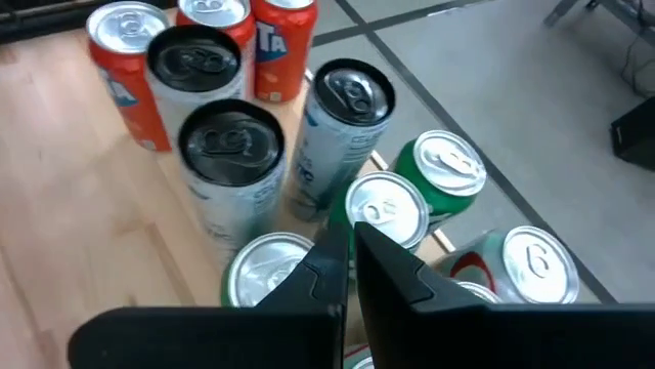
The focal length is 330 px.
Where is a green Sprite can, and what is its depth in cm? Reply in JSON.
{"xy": [264, 262], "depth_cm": 17.6}
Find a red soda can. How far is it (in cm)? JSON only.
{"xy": [126, 22], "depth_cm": 23.7}
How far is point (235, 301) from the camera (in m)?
0.166
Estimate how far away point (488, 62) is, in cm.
197.5
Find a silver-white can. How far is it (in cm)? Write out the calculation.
Position in the image: (351, 96)
Edge pixels: (301, 128), (369, 155)
Apparent size = sqrt((369 - 301)**2 + (155 - 128)**2) = 73 px
Real size ~ 4.8 cm
Distance = focal length * real size / apparent size = 330 * 4.8 / 73 = 21.7 cm
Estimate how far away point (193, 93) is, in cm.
18.4
